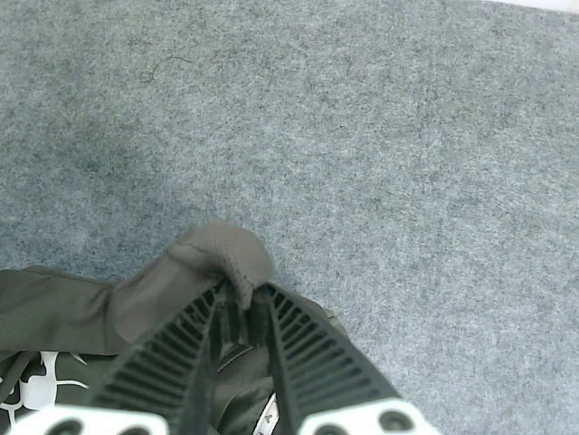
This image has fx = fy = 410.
**If I drew a straight line from the surface at 189,361 to the surface at 198,300, how long would it be?
(1) 5.1 centimetres
(2) 2.4 centimetres**
2

**If I drew a straight line from the surface at 317,119 to the surface at 318,398, how long would it be?
(1) 23.0 centimetres
(2) 6.7 centimetres
(3) 12.4 centimetres**
1

**If I drew a straight line from the surface at 163,245 to the surface at 37,186, how long would it be?
(1) 0.9 centimetres
(2) 9.1 centimetres
(3) 1.9 centimetres
(4) 4.2 centimetres**
2

**Distance of the surface at 198,300 from the lens?
(1) 25.4 centimetres
(2) 11.5 centimetres**
2

**Tell me: the surface at 282,256 or the surface at 189,361, which is nearer the camera?
(1) the surface at 189,361
(2) the surface at 282,256**
1

